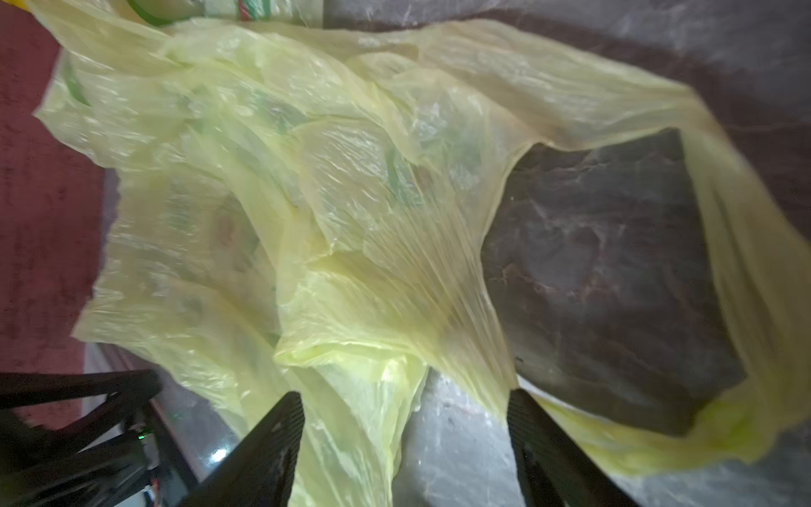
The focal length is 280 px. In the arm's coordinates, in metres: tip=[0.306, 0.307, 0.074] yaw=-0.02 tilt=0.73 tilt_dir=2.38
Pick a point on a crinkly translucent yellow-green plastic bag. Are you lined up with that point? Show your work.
Crinkly translucent yellow-green plastic bag: at (353, 141)
Spot straight below the gripper: (446, 373)
Offset right in the image ~ -0.042 m
Offset up in the image ~ 0.098 m
Image right, in the arm's axes = (cos(yaw), sin(yaw)) = (cos(-0.02), sin(-0.02)) = (1.000, -0.020)
Image up, in the arm's axes = (-sin(yaw), cos(yaw)) = (0.020, 1.000)
Move = offset right * image right + offset up * image up = -0.042 * (1.000, -0.020) + 0.098 * (0.020, 1.000) = (-0.040, 0.099) m
Goal = tip + move = (0.306, 0.307) + (-0.040, 0.099) = (0.266, 0.406) m
Length of the move = sqrt((-0.040)**2 + 0.099**2) = 0.107 m
Lined up (within 0.02 m)? 0.107 >= 0.02, so no
